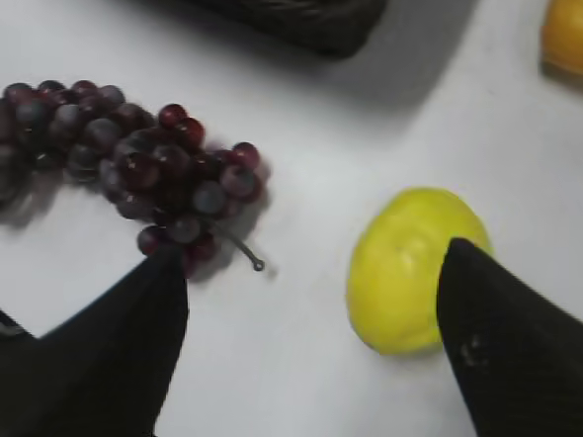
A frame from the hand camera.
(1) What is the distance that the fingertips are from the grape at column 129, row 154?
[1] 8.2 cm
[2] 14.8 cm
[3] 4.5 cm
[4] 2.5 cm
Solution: [2]
